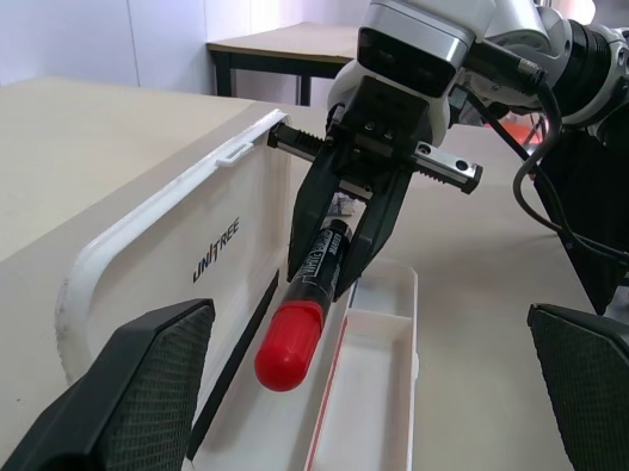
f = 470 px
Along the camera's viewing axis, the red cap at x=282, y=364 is 149mm out.
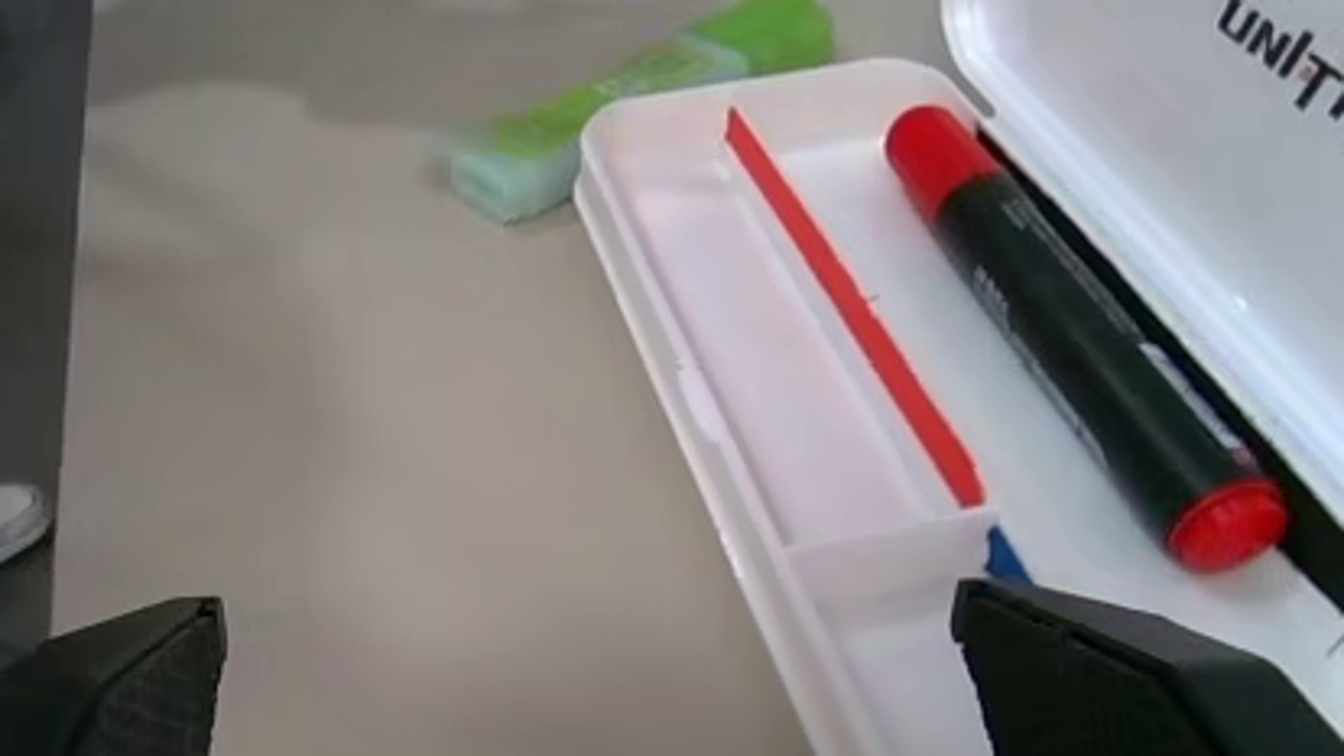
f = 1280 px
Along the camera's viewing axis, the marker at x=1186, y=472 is 201mm out.
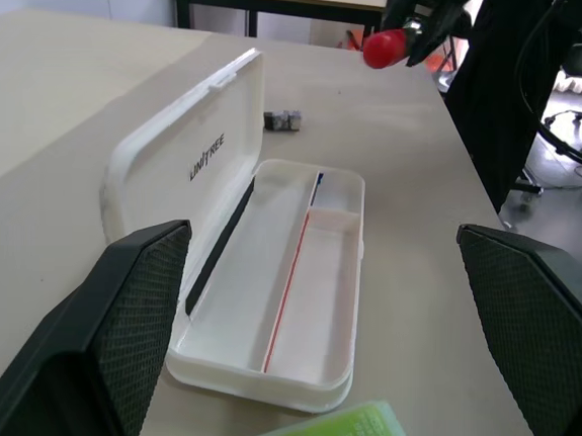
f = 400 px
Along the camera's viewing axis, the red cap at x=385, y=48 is 261mm out.
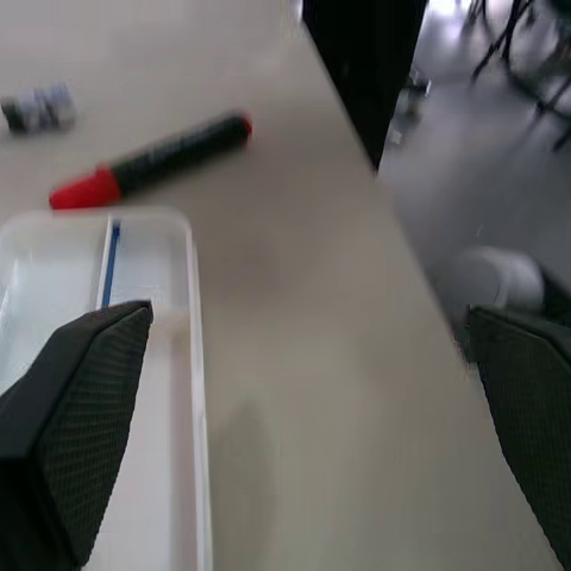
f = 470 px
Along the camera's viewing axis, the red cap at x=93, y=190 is 243mm out.
